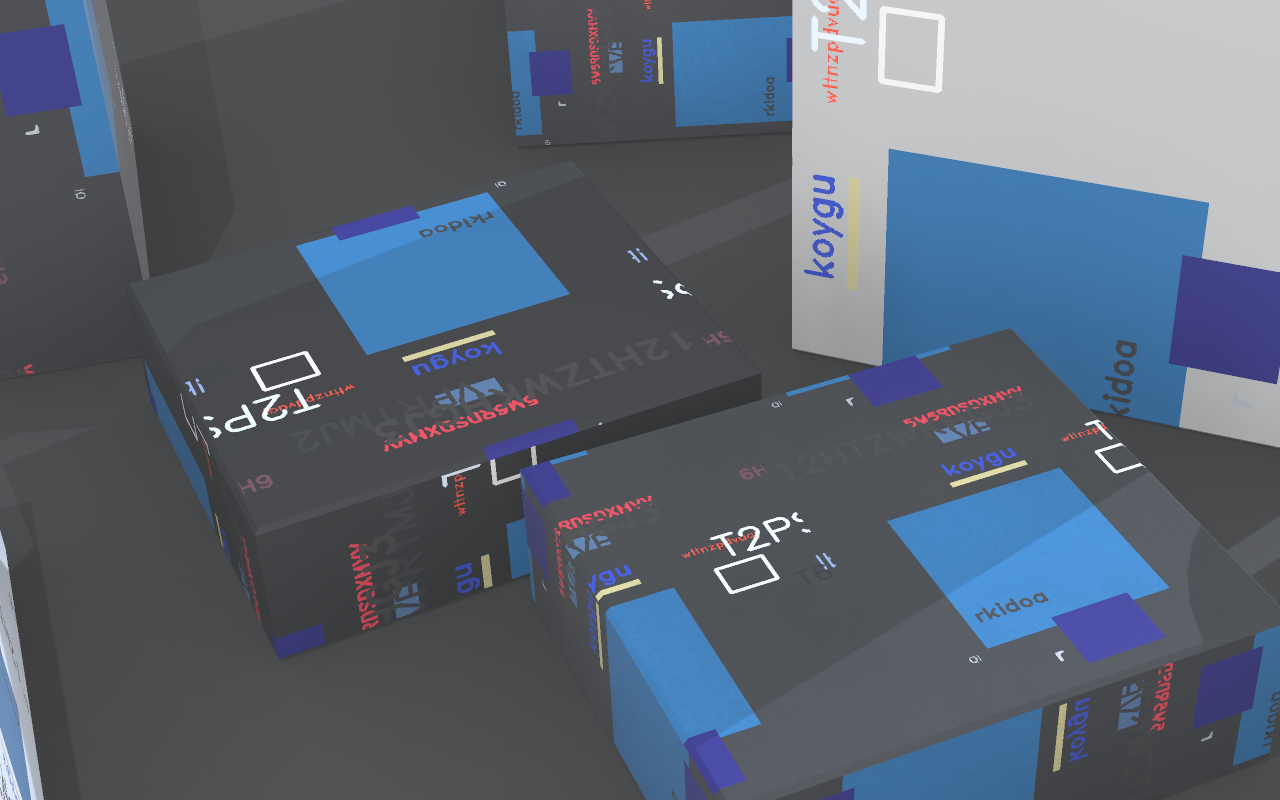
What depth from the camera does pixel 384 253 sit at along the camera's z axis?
0.378 meters

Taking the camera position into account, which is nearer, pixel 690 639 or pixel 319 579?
pixel 690 639

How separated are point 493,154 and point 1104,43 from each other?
0.155 m

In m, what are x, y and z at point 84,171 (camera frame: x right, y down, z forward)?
(-0.095, -0.039, 0.377)

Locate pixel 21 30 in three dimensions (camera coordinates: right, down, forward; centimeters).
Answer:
(-10.1, -6.0, 36.0)

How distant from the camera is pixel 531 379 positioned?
34.7 cm

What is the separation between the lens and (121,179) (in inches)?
14.97

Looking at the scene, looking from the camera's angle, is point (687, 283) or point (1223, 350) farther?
point (687, 283)

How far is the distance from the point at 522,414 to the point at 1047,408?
8.0 cm

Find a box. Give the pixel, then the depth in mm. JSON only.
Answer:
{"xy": [416, 390], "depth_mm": 346}

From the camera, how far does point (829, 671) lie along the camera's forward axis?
29.1cm

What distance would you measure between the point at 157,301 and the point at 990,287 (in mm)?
140

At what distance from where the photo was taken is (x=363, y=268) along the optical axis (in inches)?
14.75

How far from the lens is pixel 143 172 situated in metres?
0.454

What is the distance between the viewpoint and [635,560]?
0.310 m

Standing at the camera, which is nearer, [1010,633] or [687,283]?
[1010,633]

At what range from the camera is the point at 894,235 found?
372mm

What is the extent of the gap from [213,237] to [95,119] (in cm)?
6.4
